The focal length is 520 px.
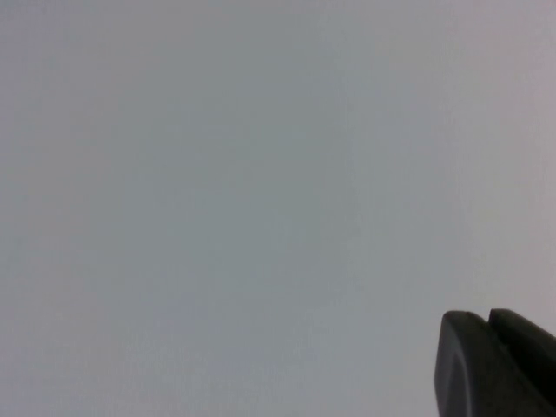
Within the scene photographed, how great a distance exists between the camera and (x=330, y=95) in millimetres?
585

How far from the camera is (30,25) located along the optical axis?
56.8 centimetres

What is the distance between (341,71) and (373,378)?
0.342 metres

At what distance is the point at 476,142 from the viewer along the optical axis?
585 mm

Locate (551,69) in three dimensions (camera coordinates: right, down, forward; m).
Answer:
(0.304, -0.161, 0.581)

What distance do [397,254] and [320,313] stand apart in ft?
0.354

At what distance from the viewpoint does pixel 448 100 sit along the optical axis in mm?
586

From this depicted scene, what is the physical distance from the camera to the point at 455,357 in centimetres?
10.0

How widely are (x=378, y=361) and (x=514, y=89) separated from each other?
33.7cm

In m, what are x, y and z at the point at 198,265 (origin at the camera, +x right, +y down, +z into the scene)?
(-0.084, 0.055, 0.577)

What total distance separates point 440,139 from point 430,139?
1.1 centimetres

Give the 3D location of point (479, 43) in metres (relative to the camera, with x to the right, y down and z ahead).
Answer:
(0.230, -0.194, 0.593)

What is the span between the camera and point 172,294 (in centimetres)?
57.5

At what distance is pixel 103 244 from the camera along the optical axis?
56.9 centimetres

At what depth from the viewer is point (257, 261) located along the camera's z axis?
1.894ft

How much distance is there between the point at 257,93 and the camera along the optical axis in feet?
1.904

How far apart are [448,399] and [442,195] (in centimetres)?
50.6

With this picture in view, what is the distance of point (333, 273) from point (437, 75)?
24.9cm
